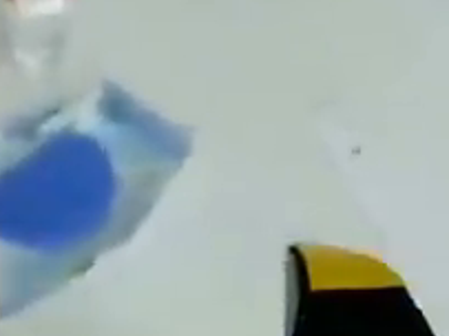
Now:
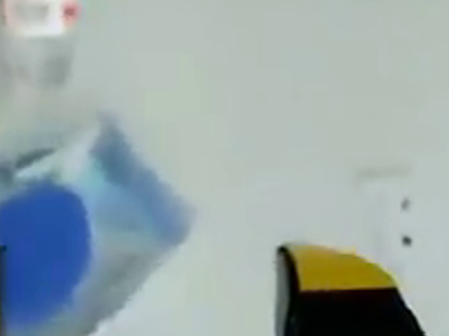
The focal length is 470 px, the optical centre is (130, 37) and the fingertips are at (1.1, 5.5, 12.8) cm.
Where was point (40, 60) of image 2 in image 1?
[47, 36]
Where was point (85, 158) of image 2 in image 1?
[95, 110]
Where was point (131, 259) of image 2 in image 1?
[150, 176]
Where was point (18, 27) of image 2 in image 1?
[27, 8]
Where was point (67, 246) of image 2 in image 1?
[93, 178]
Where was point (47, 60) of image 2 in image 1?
[52, 36]
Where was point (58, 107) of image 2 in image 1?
[64, 76]
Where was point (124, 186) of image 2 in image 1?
[133, 125]
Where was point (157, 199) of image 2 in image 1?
[162, 131]
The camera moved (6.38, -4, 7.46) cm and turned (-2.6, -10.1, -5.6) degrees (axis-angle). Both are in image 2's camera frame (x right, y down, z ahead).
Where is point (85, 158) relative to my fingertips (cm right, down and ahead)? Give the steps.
Same point in image 1: (95, 110)
Lens distortion: small
Corrected for the turn = (95, 110) rotated by (2.6, 10.1, 5.6) degrees = (172, 89)
Parallax in x = 172 - 85 = 87 px
Pixels from centre = 172 - 130 = 42 px
Depth = (focal length * move right - pixels from centre * move ahead) / parallax = (470 * 6.38 - 42 * 7.46) / 87 = (2998.6 - 313.32) / 87 = 2685.28 / 87 = 30.9 cm
Right of the camera ≈ -3.0 cm
Down from the camera ≈ 8.2 cm
Offset = (right, down, depth) - fingertips = (-3.0, 8.2, 30.9) - (1.1, 5.5, 12.8) = (-4.1, 2.7, 18.1) cm
Between the fingers? no
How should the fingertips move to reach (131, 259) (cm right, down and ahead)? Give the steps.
Same point in image 1: (150, 176)
Lens distortion: too large to triangulate
Estimated depth ≈ 25.4 cm
Right of the camera ≈ 0.1 cm
Down from the camera ≈ 13.1 cm
Offset = (right, down, depth) - fingertips = (0.1, 13.1, 25.4) - (1.1, 5.5, 12.8) = (-1.0, 7.6, 12.6) cm
Between the fingers? no
